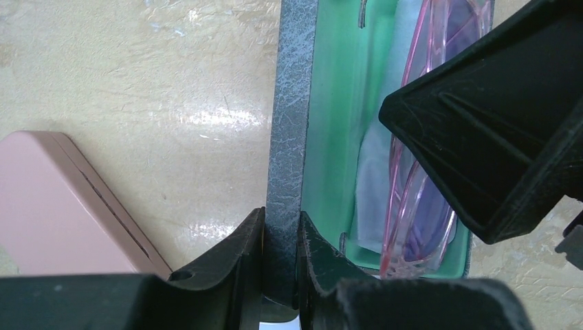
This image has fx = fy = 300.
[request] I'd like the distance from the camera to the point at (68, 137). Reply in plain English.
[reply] The point at (68, 137) sits about 21.9 cm away.
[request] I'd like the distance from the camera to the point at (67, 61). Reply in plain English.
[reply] Close to 21.4 cm.
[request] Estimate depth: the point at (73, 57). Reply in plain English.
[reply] Roughly 21.4 cm from the viewpoint.
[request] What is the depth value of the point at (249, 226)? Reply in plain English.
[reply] Around 11.8 cm.
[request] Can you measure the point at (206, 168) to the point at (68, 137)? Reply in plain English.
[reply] Roughly 10.8 cm.
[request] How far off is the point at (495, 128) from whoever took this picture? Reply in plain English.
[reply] About 8.9 cm from the camera.
